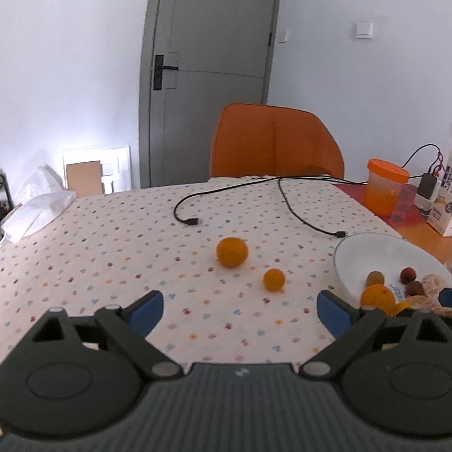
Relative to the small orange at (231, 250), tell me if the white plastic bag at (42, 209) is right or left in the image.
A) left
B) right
A

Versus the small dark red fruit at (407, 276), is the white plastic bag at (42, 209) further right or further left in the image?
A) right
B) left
B

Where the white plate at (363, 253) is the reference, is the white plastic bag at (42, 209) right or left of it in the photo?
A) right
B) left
B

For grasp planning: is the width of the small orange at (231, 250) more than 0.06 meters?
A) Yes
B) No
B

